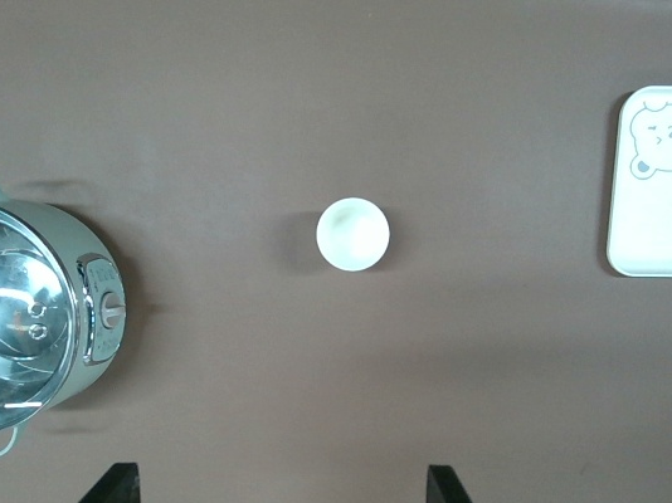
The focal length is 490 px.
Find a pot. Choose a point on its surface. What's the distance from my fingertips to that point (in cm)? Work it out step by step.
Where the fingertips would meet: pixel (282, 491), depth ≈ 16.4 cm
Pot: pixel (16, 294), depth ≈ 56.5 cm
Forward = object depth - fingertip depth = 56.5 - 16.4 = 40.1 cm
Right of the fingertips ≈ -33.6 cm
Down from the fingertips ≈ -7.7 cm
Distance = sqrt(forward^2 + right^2 + down^2) = sqrt(40.1^2 + (-33.6)^2 + (-7.7)^2) = 52.9 cm
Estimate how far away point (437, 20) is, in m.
0.565
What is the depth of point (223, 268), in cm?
61.1
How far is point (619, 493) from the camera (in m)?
0.638
